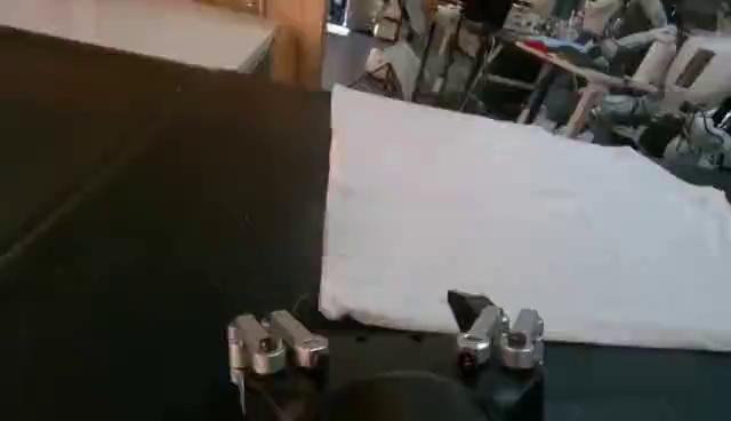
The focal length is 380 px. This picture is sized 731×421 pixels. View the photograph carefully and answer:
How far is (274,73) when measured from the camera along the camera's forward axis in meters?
1.147

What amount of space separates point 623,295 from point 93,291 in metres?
0.403

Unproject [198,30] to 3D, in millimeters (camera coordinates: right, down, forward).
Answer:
(-355, -389, 808)

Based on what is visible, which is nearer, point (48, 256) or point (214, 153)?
point (48, 256)

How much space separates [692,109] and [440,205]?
170.9 centimetres

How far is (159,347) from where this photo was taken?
8.13 inches

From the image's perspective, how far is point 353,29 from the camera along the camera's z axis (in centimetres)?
620.7

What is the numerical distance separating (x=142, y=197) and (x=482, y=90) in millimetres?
4383

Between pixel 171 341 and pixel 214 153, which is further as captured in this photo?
pixel 214 153

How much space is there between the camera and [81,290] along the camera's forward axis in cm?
22.5

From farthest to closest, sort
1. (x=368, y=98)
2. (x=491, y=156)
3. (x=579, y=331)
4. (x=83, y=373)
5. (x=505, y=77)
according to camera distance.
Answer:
(x=505, y=77) > (x=368, y=98) > (x=491, y=156) > (x=579, y=331) > (x=83, y=373)

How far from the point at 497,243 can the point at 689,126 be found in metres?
1.701

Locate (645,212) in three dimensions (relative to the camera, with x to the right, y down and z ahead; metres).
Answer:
(0.358, 0.002, 0.473)

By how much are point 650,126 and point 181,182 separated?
1.821m

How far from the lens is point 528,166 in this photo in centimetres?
52.1

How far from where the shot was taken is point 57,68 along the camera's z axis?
1.572 feet

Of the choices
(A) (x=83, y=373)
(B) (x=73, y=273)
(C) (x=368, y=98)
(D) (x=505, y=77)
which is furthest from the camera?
(D) (x=505, y=77)

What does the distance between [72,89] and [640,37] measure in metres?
3.003

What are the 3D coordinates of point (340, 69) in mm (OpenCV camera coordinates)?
(-235, -1519, 4053)

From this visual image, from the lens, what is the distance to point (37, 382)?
0.179m

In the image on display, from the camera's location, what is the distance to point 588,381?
0.247 meters

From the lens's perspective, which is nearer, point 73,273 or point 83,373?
point 83,373

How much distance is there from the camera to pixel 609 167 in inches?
22.77
